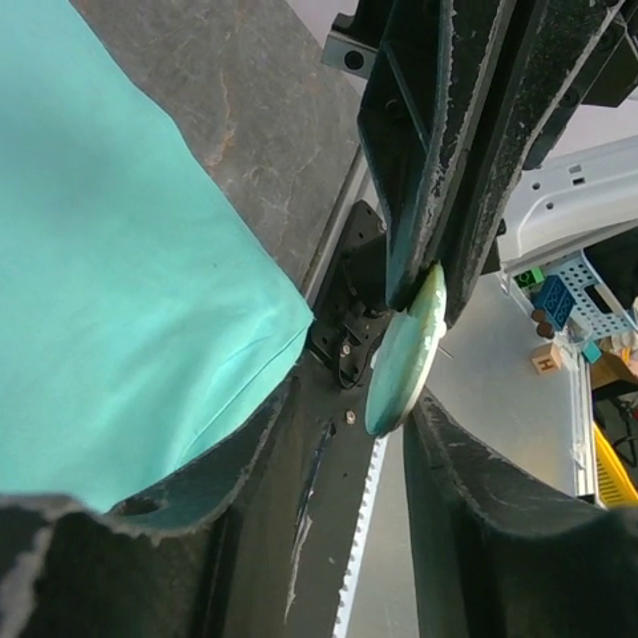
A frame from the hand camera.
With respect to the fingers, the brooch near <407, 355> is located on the right.
